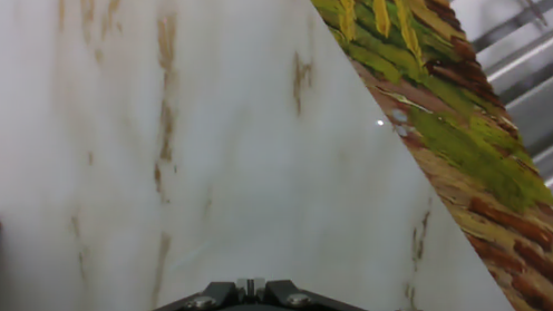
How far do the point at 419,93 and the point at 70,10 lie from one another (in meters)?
0.246

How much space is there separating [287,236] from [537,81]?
19.9 cm

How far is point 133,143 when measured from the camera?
34.0 centimetres

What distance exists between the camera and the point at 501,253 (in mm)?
337

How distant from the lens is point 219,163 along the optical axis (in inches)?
13.35

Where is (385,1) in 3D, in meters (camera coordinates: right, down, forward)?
(0.074, -0.106, 0.348)

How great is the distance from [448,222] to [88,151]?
0.806 ft

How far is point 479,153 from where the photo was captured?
0.341 m

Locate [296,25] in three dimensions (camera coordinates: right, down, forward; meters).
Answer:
(0.013, -0.090, 0.346)

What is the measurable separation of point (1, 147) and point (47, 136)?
0.032 metres

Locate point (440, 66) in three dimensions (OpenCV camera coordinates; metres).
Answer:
(0.111, -0.061, 0.346)

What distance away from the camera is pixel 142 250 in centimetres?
33.6

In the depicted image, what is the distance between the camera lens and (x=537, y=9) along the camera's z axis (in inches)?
13.78

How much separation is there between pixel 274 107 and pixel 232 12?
7.2 centimetres

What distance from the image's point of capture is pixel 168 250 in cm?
33.6

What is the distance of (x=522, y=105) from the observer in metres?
0.346

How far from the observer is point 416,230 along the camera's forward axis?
33.7 centimetres

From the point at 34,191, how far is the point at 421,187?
0.261 metres
